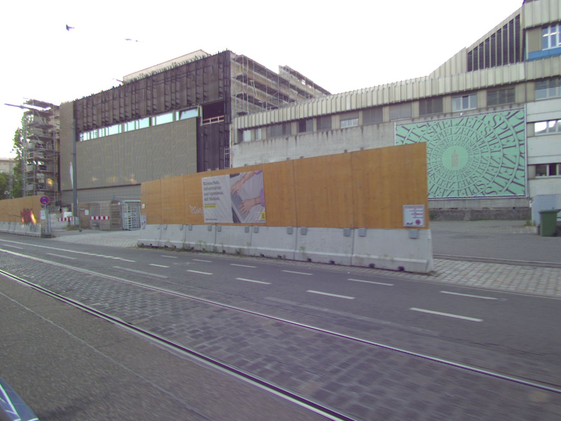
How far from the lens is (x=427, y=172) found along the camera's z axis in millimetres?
8256

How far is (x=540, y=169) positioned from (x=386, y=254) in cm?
2361

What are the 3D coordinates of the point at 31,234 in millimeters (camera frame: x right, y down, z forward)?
(-18899, 1779, 28032)

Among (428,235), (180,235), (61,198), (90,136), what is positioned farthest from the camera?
(61,198)

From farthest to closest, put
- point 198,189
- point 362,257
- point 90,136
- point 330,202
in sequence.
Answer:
point 90,136, point 198,189, point 330,202, point 362,257

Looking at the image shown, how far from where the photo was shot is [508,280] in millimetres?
7450

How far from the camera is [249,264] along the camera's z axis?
10.5m

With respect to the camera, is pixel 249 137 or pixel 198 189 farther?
pixel 249 137

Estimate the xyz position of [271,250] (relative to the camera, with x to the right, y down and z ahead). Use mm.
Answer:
(-269, 1237, 11552)

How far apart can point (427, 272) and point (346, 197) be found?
2.81 meters

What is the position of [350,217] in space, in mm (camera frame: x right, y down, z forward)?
(1892, 191, 9742)

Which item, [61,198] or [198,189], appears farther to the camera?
[61,198]

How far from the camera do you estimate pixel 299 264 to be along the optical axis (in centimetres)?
1051

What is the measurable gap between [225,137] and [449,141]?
23.9m

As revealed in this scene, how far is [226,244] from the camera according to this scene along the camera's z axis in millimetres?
13202

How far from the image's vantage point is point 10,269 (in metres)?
10.4

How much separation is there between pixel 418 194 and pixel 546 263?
13.1ft

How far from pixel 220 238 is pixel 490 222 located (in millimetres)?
18430

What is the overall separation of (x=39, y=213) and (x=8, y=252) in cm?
1252

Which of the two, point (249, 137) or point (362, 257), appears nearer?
point (362, 257)

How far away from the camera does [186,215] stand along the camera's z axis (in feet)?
49.0

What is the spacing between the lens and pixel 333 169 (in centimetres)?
997

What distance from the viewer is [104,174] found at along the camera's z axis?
54.2m
